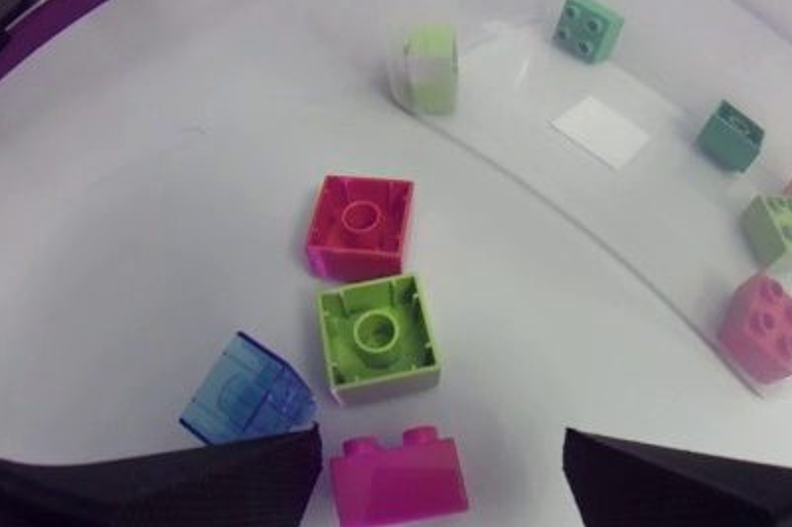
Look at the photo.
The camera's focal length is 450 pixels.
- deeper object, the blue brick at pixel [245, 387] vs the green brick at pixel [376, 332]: The green brick
